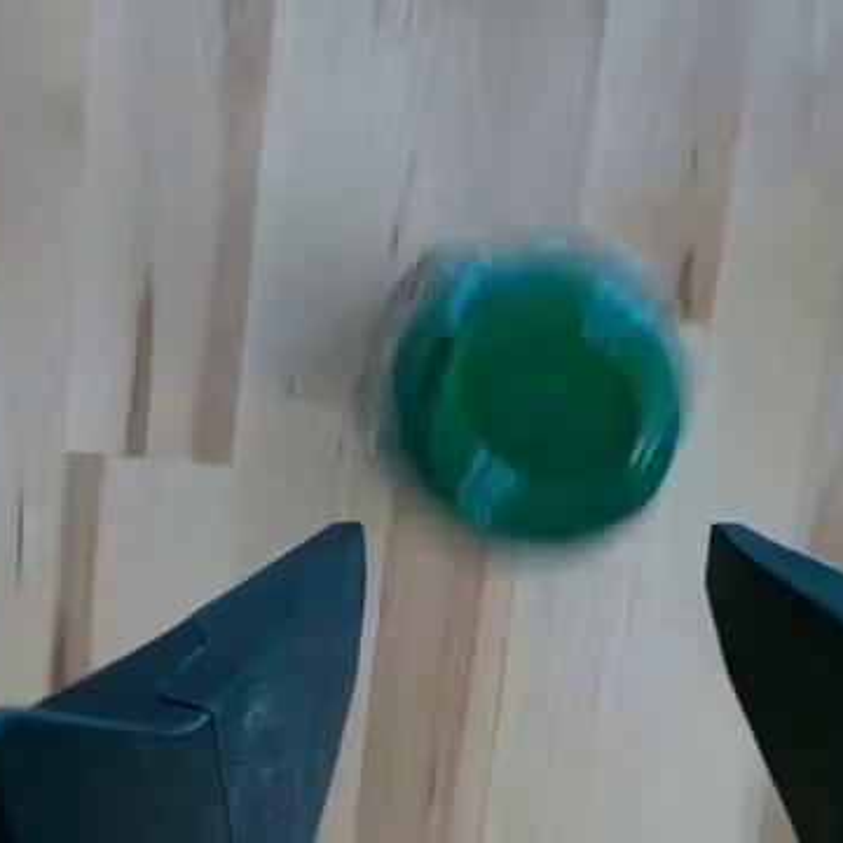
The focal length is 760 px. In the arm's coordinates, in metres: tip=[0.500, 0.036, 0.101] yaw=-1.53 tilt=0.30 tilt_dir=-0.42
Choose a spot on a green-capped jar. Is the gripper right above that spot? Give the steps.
Green-capped jar: pixel (530, 415)
Going straight down, the gripper lands at: (541, 554)
Gap right in the picture ≈ -0.002 m
Gap up in the picture ≈ 0.020 m
Picture right, in the arm's axes = (cos(yaw), sin(yaw)) = (cos(-1.53), sin(-1.53)) = (0.041, -0.999)
Picture up, in the arm's axes = (-sin(yaw), cos(yaw)) = (0.999, 0.041)
Move = gap right * picture right + gap up * picture up = -0.002 * (0.041, -0.999) + 0.020 * (0.999, 0.041) = (0.020, 0.003) m
Goal = tip + move = (0.500, 0.036) + (0.020, 0.003) = (0.520, 0.039) m
Length of the move = sqrt(0.020^2 + 0.003^2) = 0.02022 m
Lined up (within 0.02 m)? 0.02022 >= 0.02, so no
